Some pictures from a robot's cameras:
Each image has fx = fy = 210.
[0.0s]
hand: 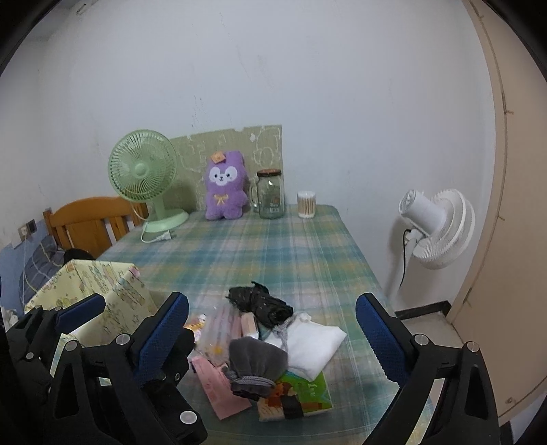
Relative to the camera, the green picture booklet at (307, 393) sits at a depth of 6 in.
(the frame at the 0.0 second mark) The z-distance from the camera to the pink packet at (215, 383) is 7 in.
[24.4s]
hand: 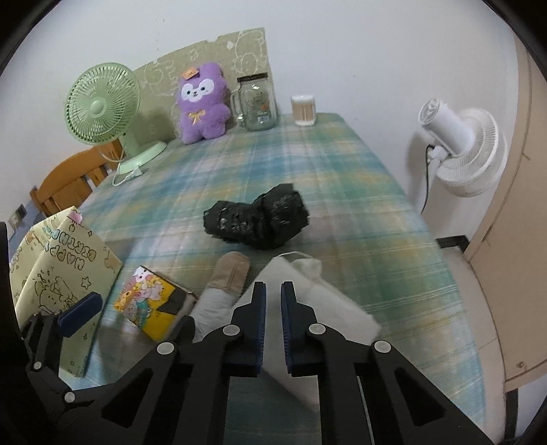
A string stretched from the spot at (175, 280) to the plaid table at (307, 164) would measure 9 in.
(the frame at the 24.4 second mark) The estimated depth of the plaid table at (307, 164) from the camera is 12 in.
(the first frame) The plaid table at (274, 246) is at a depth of 19 in.
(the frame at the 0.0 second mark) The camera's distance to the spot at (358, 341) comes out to 9 in.
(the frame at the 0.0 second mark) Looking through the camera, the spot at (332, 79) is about 21 in away.
